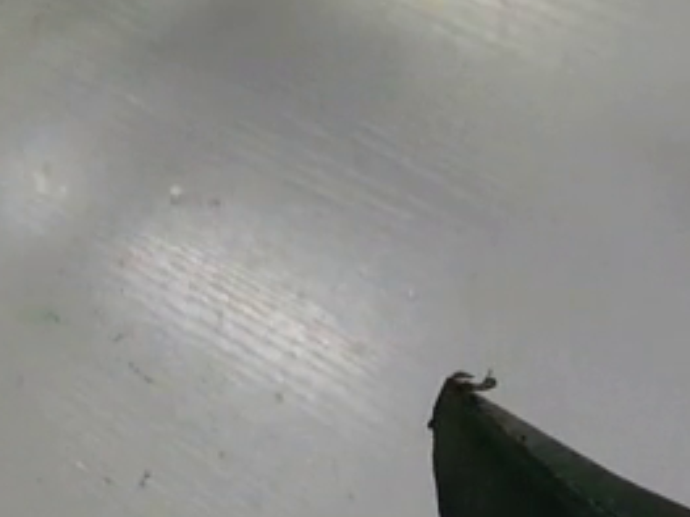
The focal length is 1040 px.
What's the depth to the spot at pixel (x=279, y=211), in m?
Roughly 0.338 m.
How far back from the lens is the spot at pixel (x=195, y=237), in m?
It's about 0.349 m away.
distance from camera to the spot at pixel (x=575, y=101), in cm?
About 30.5 cm.
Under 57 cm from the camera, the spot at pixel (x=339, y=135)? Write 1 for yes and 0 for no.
1
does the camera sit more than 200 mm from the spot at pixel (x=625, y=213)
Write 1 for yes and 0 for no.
1
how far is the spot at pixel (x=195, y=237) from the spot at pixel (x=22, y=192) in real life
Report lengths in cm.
It's about 7.5 cm.
